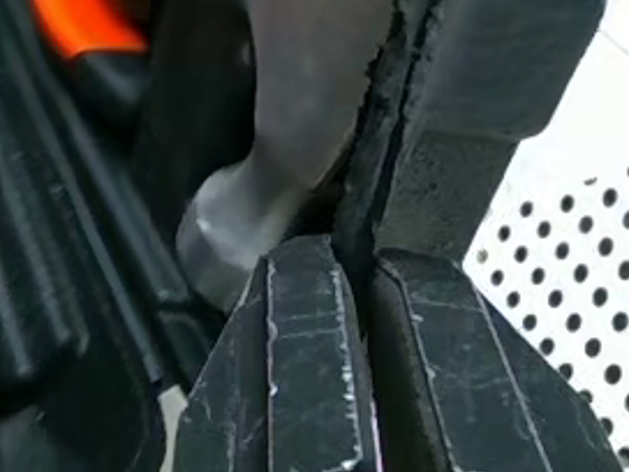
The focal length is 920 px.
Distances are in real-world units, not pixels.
The straight-line distance between the spot at pixel x=329, y=392 and the spot at pixel x=447, y=84 is 4.0 centimetres.
The distance between the lens and the spot at pixel x=447, y=84 is 9.6 centimetres.
The image puts the spot at pixel x=135, y=332 at a depth of 16.1 centimetres.
From where the picture was taken, the spot at pixel x=149, y=269 is about 16.0 centimetres away.
The distance from the camera to the spot at pixel x=68, y=230 is 17.7 centimetres.
The distance between the lens and the spot at pixel x=24, y=79 is 19.5 centimetres.
The scene depth at the spot at pixel x=311, y=202 is 11.8 centimetres.
The z-distance from the camera to the spot at pixel x=329, y=392 is 7.0 centimetres.
